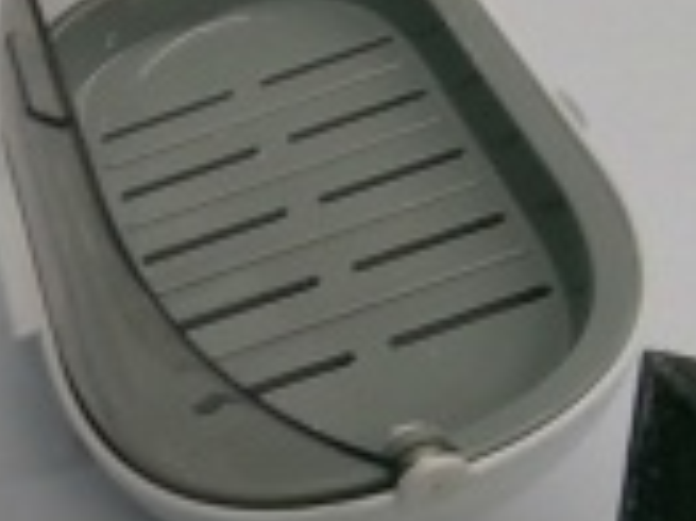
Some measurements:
- Looking at this photo, what's the depth of the dish at (321, 236)? Tell me briefly.
- The dish at (321, 236) sits 19.4 centimeters from the camera.
- depth from camera for point (2, 151)
Tell me briefly.
- From the lens, point (2, 151) is about 19.2 centimeters away.
- What's the length of the vector from point (645, 66) to point (385, 406)? Tell me briefly.
- Point (645, 66) and point (385, 406) are 17.2 centimeters apart.
- Is it point (571, 337) or point (470, 77) that's farther from the camera? Use a full sentence.
- Depth comparison of point (571, 337) and point (470, 77): the farther is point (470, 77).
- Estimate how far from the lens point (204, 454) is. Tell me briefly.
- The distance from the camera to point (204, 454) is 15.6 centimeters.
- Can you see whether point (645, 66) or point (385, 406) is farther from the camera? Use a full sentence.
- In terms of distance to the camera, between point (645, 66) and point (385, 406) the larger belongs to point (645, 66).
- How far is point (374, 459) from where the picture was taken? Tell me briefly.
- The image puts point (374, 459) at a depth of 15.4 centimeters.
